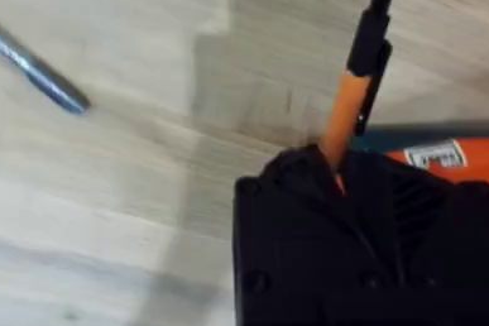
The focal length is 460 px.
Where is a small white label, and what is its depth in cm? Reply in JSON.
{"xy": [442, 152], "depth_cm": 30.3}
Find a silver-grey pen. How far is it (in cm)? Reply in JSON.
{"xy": [52, 84], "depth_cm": 30.2}
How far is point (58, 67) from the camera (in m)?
0.307
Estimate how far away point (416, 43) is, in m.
0.326
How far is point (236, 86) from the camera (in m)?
0.325
